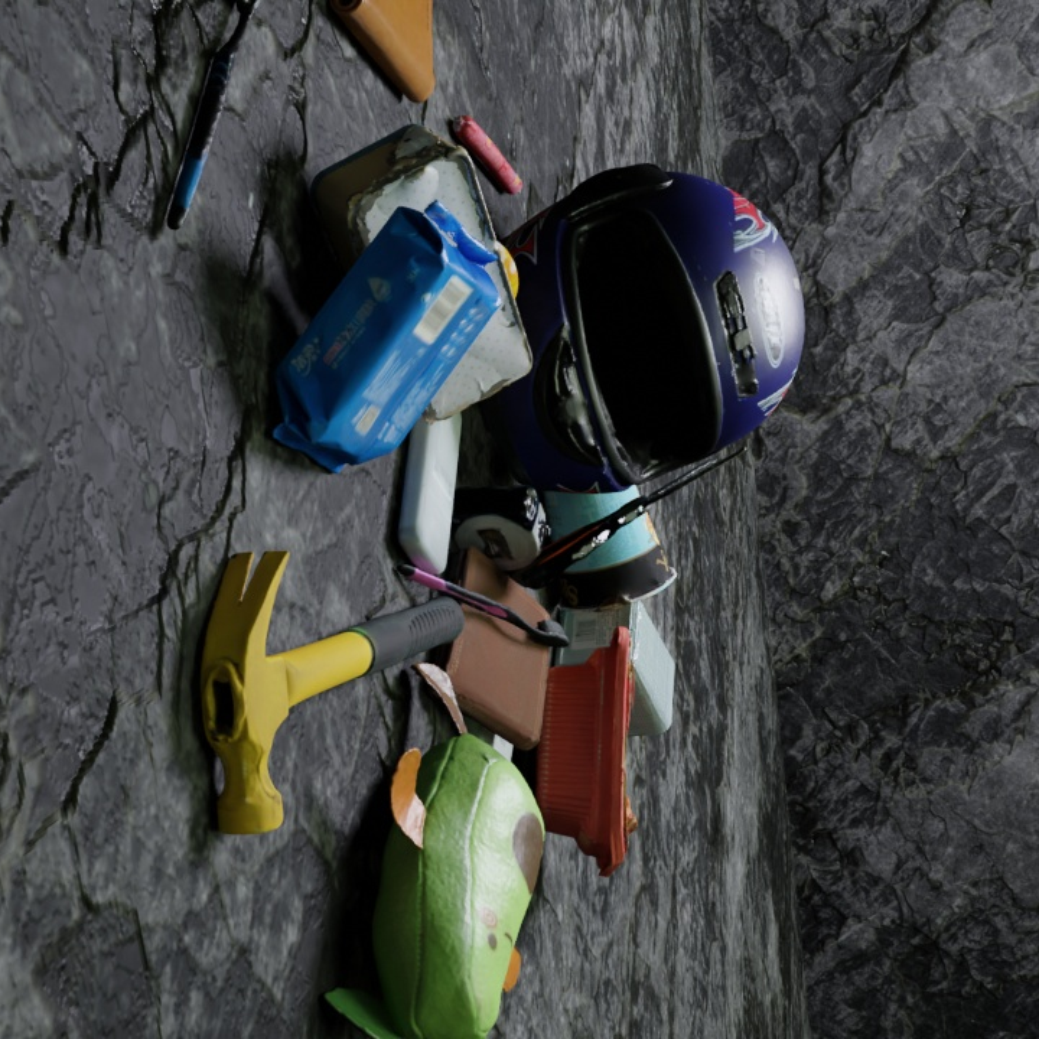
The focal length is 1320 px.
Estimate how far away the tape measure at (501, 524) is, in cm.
96.5
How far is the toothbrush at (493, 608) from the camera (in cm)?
92.0
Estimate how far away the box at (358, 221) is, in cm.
81.0
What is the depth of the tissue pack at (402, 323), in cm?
72.9
